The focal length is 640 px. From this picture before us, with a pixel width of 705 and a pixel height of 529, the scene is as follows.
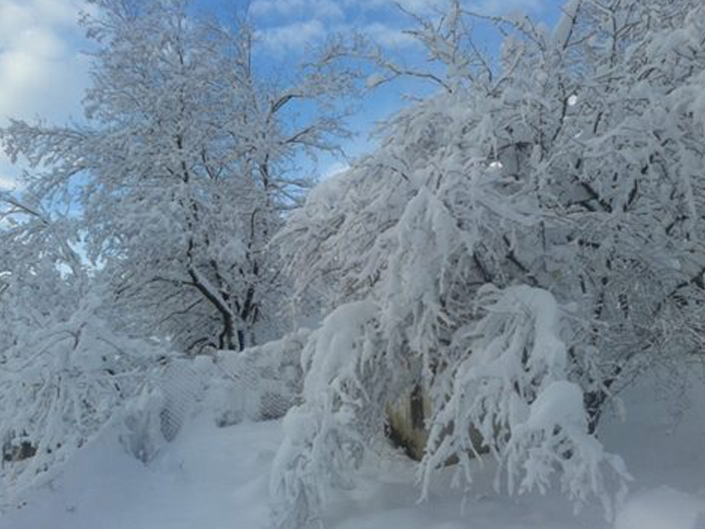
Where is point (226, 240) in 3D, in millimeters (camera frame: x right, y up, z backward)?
(-2175, 421, -11030)

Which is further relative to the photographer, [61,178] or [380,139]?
[61,178]

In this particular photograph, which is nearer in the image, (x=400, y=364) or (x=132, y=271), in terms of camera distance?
(x=400, y=364)

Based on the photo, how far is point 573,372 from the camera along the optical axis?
424 cm

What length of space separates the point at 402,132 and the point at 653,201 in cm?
190

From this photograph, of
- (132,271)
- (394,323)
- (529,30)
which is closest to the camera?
(394,323)

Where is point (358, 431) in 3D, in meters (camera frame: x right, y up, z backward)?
(0.05, -1.29, -4.92)

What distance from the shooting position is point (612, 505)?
384 centimetres

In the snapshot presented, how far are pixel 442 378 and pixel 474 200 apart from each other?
4.26ft

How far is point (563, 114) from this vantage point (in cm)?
468

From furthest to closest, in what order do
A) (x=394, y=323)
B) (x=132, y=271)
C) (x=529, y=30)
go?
(x=132, y=271)
(x=529, y=30)
(x=394, y=323)

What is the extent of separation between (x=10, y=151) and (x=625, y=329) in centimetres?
1051

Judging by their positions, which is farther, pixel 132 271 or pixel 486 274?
pixel 132 271

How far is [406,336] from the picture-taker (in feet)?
14.6

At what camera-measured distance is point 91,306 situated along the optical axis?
6060 millimetres

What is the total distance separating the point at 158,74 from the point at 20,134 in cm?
258

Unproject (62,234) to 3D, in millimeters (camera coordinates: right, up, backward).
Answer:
(-4280, 448, -9413)

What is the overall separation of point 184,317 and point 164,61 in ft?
15.9

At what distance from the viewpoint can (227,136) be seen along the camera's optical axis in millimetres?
12009

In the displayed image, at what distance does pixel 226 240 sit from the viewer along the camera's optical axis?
1105cm

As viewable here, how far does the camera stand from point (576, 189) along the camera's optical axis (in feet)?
15.7

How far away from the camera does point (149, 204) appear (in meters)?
10.5

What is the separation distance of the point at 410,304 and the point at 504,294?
2.02 ft
